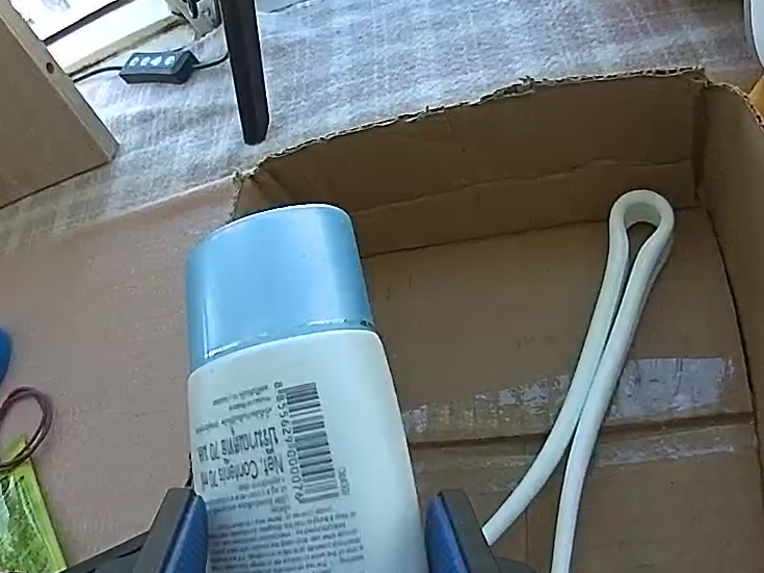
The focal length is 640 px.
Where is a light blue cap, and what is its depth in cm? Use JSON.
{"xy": [278, 274], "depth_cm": 12.4}
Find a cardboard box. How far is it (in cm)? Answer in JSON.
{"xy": [728, 513], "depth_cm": 15.7}
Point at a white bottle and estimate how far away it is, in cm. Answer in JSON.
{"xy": [295, 419], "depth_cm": 11.4}
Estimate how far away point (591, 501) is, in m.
0.178
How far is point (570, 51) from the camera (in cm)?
26.3
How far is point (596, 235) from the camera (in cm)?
21.2
